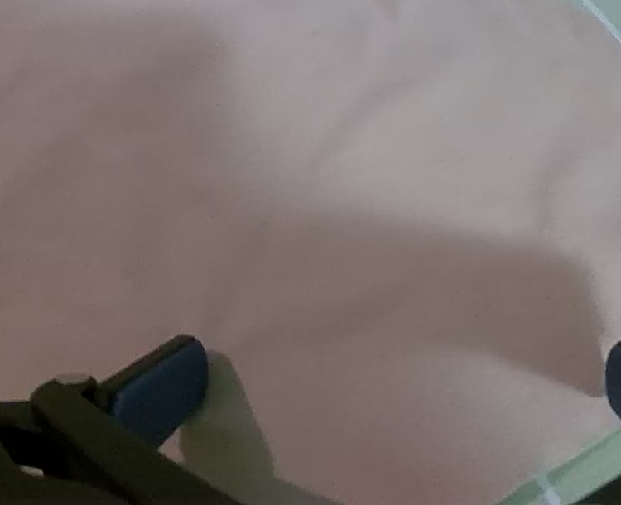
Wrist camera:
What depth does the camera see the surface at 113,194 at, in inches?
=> Roughly 7.2 in.
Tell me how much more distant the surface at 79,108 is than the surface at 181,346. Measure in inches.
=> My estimate is 2.9 in.
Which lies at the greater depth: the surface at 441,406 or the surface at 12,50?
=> The surface at 12,50 is further away.
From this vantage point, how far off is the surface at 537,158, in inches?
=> 7.3 in from the camera.
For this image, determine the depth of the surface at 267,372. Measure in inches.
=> That's 6.2 in.
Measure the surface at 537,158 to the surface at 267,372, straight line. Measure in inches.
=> Roughly 4.2 in in a straight line.
